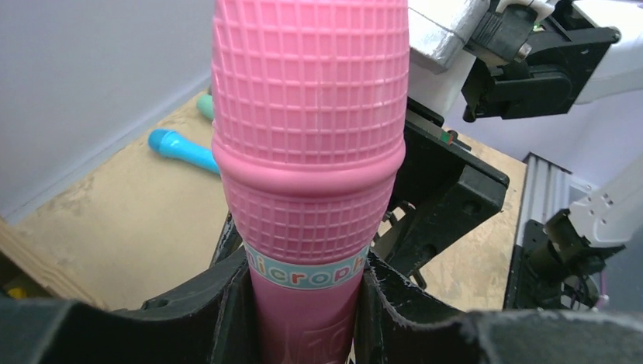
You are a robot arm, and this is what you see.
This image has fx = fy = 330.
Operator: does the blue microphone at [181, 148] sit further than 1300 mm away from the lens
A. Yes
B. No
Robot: B
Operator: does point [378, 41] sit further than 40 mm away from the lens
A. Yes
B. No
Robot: A
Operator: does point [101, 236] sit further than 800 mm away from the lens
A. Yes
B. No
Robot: B
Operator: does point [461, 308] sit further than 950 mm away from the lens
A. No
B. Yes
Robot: A
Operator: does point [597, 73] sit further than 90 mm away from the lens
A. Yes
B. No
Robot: A
